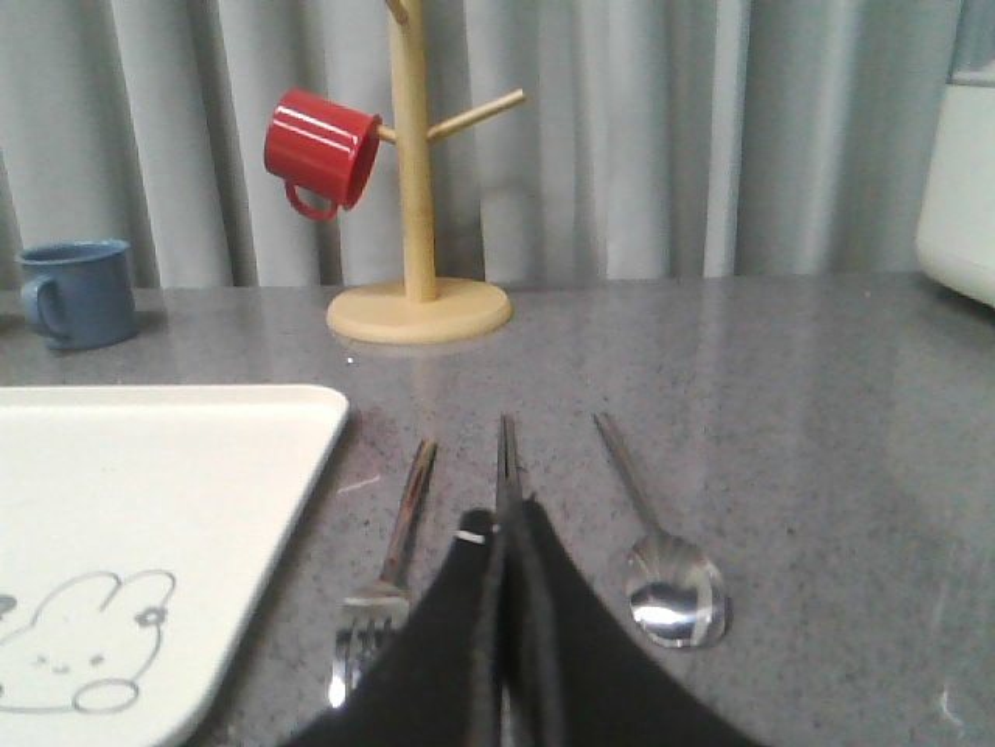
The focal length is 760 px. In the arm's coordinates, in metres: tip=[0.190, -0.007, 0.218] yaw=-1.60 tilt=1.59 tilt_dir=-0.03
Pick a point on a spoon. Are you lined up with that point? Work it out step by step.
Spoon: pixel (675, 590)
Where the gripper would land if lowered straight down: below the image
Error right in the image ≈ 0.056 m
Error up in the image ≈ 0.143 m
Image right, in the arm's axes = (cos(yaw), sin(yaw)) = (cos(-1.60), sin(-1.60)) = (-0.029, -1.000)
Image up, in the arm's axes = (-sin(yaw), cos(yaw)) = (1.000, -0.029)
Move = error right · image right + error up · image up = 0.056 · (-0.029, -1.000) + 0.143 · (1.000, -0.029) = (0.141, -0.060) m
Goal = tip + move = (0.190, -0.007) + (0.141, -0.060) = (0.331, -0.067) m
Length of the move = √(0.141² + (-0.060)²) = 0.153 m
Lined up (within 0.02 m)? 0.153 ≥ 0.02, so no
